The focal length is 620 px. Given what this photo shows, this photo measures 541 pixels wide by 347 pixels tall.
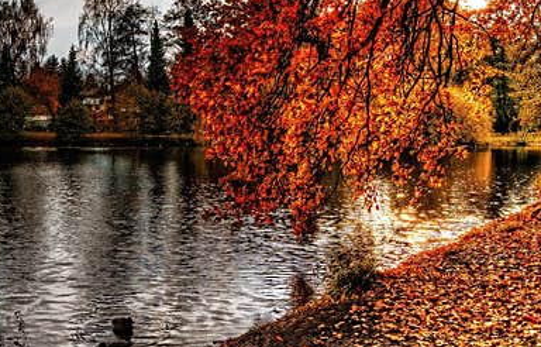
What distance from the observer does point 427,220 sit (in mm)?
22228

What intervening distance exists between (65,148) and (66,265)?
153ft

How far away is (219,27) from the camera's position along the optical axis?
25.9ft

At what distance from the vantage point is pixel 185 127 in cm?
6416

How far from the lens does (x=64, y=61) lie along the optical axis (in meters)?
77.5

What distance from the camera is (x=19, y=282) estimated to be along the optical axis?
15.1m

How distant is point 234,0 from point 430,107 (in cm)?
407

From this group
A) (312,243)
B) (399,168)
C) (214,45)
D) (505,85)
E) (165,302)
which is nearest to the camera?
(214,45)

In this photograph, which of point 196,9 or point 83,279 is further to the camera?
point 83,279

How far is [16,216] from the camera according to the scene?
2378cm

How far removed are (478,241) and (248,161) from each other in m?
7.16

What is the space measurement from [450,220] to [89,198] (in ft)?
52.7

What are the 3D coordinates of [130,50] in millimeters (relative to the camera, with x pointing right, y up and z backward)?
(-15919, 14004, -70439)

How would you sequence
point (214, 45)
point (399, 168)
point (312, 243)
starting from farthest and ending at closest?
point (312, 243) → point (399, 168) → point (214, 45)

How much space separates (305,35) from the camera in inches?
311

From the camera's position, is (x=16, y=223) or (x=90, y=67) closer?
(x=16, y=223)

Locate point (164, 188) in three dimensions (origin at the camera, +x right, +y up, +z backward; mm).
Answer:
(-5517, -759, -32241)

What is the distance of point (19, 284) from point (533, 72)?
16.1 m

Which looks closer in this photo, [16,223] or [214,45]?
[214,45]

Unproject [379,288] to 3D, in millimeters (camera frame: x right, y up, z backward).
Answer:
(1827, -1921, -10433)

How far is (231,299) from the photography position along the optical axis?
1376cm

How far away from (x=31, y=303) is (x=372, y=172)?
323 inches

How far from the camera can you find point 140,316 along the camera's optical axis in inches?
500
